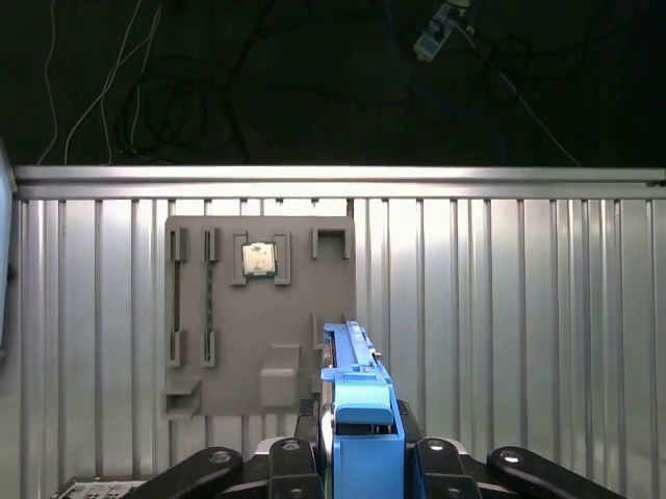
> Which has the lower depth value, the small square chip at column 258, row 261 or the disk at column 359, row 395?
The disk.
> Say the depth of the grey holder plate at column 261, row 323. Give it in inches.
17.8 inches.
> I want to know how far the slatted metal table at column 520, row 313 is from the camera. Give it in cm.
47.7 centimeters.
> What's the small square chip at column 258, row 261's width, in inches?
1.4 inches.
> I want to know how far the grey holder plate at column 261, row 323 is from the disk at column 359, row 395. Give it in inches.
13.2 inches.
